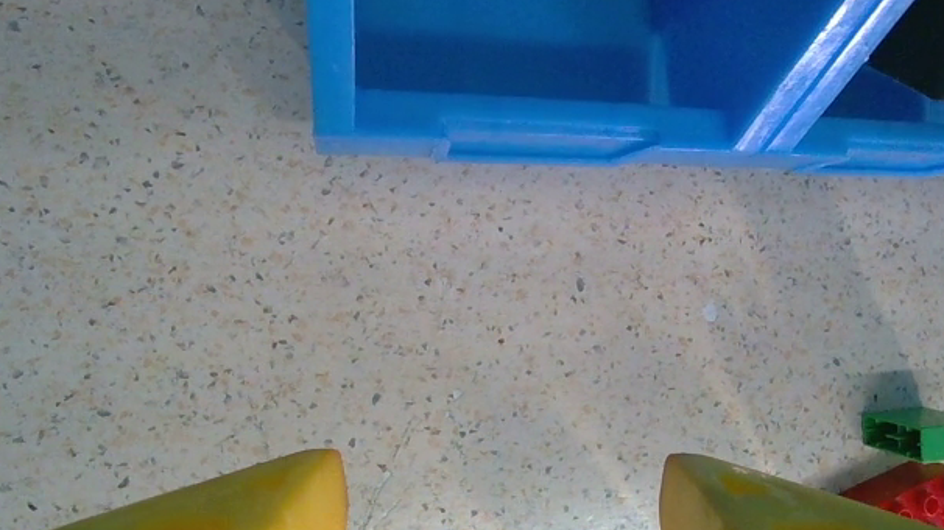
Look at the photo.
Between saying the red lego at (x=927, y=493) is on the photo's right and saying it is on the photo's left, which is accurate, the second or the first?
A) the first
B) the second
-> A
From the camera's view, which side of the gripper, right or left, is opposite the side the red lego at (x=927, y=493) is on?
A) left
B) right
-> A
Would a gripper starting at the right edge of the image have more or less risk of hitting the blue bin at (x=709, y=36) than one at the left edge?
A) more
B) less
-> A
